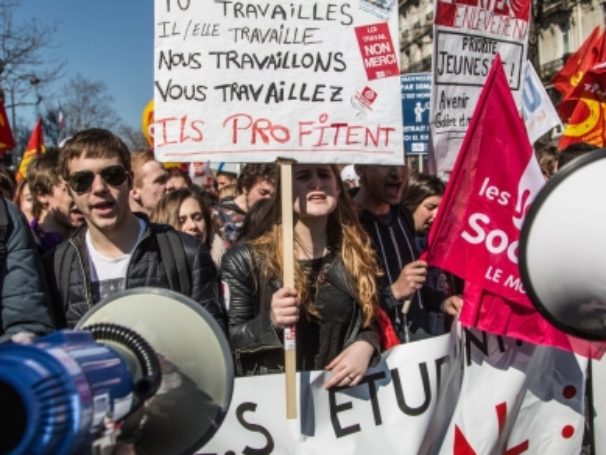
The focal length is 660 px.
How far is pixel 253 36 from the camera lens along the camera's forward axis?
8.80ft

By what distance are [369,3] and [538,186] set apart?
3.40 ft

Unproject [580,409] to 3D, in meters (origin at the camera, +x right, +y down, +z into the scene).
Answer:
(1.24, 0.81, 2.95)

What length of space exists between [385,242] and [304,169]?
83 cm

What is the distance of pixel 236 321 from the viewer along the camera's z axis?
2752 millimetres

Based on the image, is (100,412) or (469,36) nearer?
(100,412)

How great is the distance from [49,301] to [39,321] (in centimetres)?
11

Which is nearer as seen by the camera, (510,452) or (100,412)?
(100,412)

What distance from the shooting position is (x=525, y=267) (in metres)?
1.32

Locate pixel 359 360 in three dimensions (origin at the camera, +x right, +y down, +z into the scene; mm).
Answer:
(210, 497, 2460)

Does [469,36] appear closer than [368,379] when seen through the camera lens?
No

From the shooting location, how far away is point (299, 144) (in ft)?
8.77

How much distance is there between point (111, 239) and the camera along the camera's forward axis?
266 centimetres

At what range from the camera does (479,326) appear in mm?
2724

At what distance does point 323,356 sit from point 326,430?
13.1 inches

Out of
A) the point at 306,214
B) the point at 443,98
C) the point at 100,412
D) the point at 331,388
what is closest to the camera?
the point at 100,412

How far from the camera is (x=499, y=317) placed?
108 inches

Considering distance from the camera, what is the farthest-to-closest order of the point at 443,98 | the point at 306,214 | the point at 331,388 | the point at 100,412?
the point at 443,98, the point at 306,214, the point at 331,388, the point at 100,412

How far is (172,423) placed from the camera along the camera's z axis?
44.5 inches

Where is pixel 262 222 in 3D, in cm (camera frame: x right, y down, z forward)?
(-18, -2, 299)

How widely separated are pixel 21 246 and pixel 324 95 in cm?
130

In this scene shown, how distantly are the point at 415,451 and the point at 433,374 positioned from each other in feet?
0.99

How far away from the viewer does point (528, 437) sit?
113 inches
